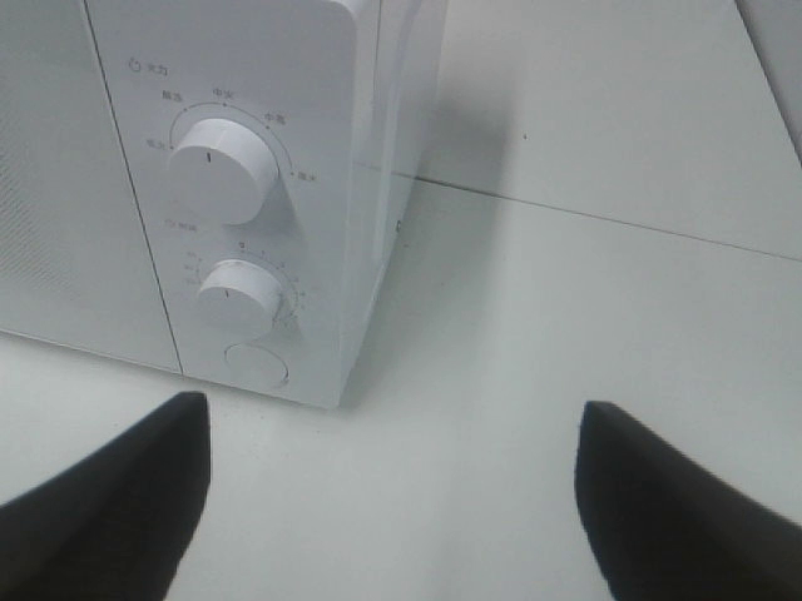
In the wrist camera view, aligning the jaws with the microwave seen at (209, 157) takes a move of 6 cm left and 3 cm up.
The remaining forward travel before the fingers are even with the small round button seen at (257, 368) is 19 cm.
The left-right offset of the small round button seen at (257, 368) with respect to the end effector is 7 cm left.
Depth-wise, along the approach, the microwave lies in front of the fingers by 12 cm.
